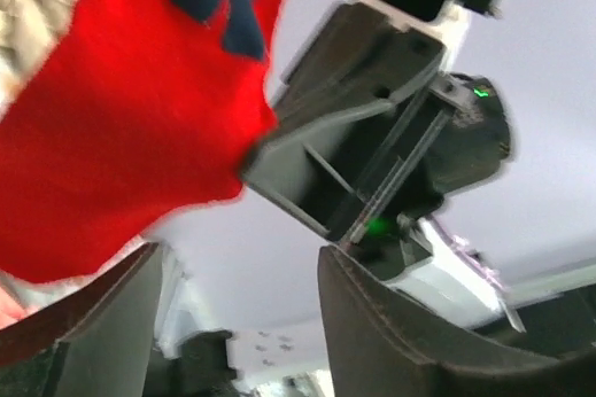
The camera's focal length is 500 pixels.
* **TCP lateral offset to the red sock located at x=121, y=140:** 0.036 m to the left
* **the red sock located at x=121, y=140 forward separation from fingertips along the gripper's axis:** 0.025 m
